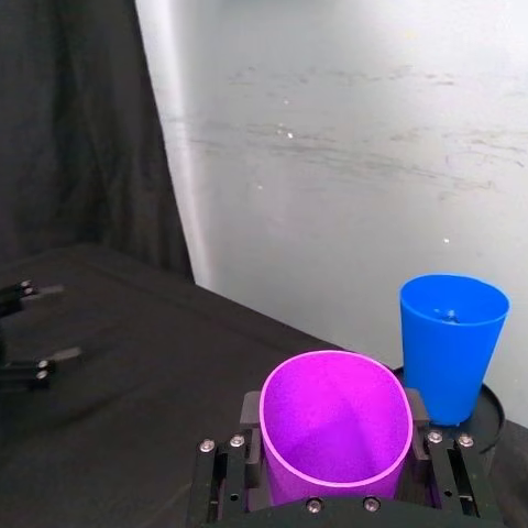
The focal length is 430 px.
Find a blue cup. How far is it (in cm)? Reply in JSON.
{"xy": [453, 314], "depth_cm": 29.2}
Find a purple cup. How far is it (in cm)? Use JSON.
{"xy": [337, 426], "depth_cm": 17.1}
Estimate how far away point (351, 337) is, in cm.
90.2
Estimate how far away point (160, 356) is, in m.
0.50
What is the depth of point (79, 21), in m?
0.78
